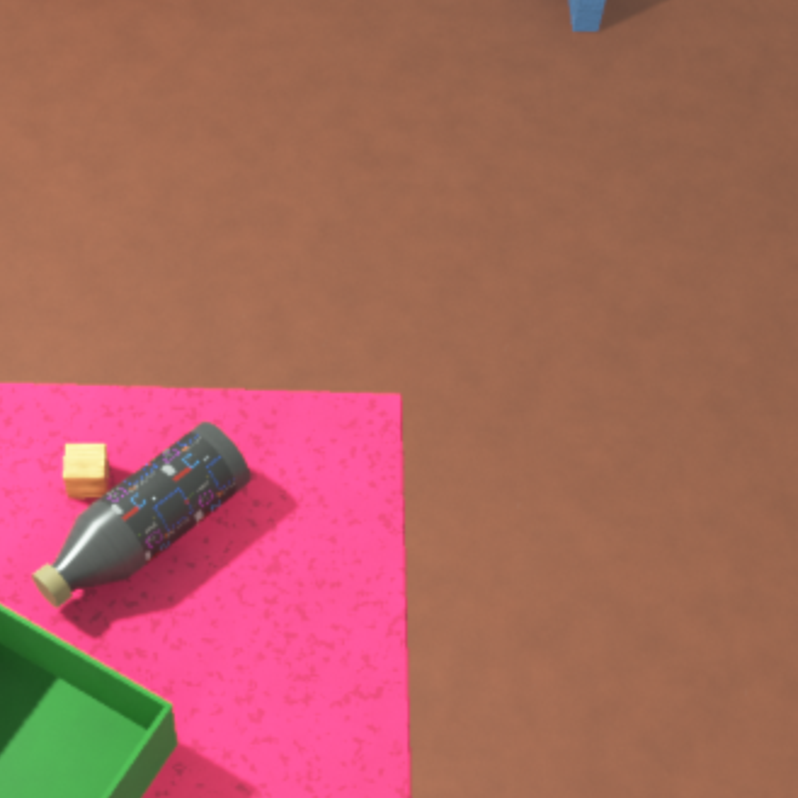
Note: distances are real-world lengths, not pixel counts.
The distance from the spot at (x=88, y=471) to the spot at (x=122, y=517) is 7.1 cm.
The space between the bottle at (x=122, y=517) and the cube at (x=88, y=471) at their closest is 1.6 cm.
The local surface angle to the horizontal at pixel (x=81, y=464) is 2°.
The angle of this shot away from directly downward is 36°.
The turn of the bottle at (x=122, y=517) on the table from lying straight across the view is 46°.
